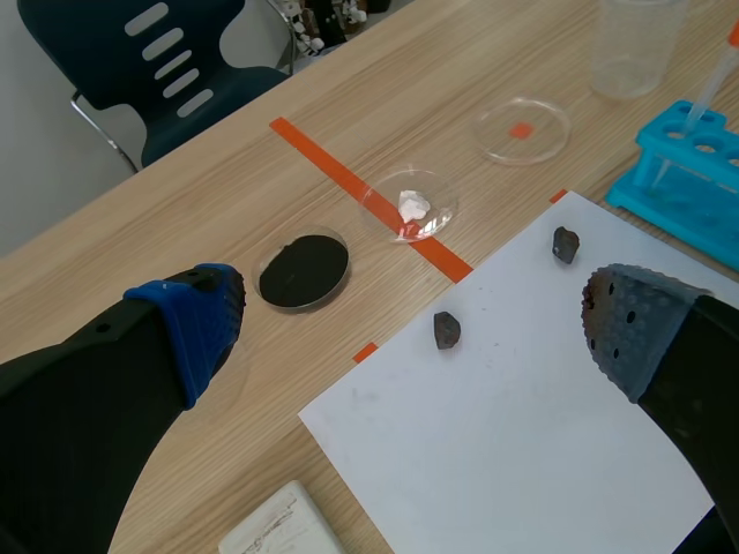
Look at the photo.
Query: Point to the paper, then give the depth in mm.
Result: (520,439), 295 mm
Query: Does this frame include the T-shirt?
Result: nope
